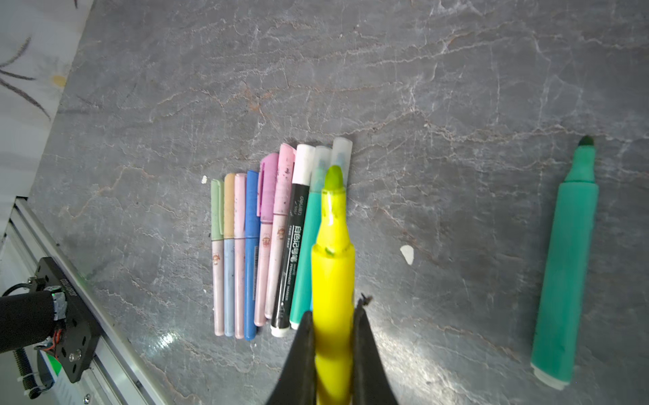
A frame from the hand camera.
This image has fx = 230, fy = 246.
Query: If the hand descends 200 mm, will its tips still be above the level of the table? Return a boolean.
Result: false
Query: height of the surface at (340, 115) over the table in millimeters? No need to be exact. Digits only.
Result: 0
